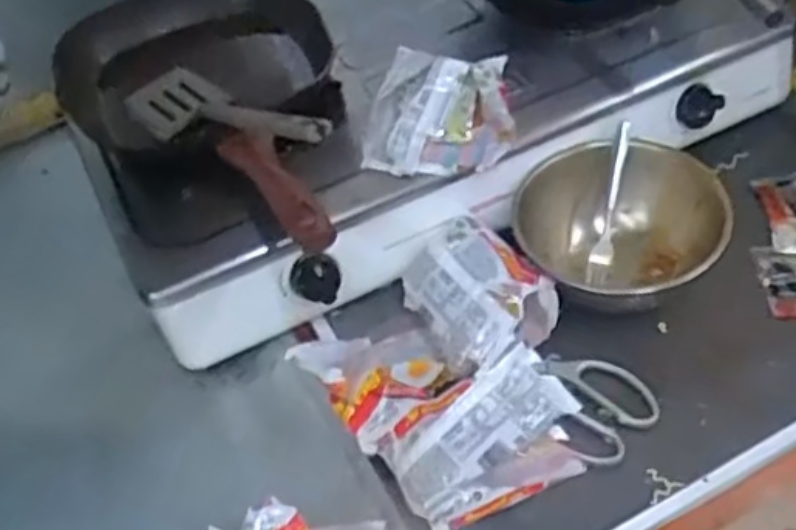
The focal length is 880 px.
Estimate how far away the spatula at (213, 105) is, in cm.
74.9
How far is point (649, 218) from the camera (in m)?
0.782
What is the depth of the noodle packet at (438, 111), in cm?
83.3
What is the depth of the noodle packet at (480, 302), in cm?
78.8
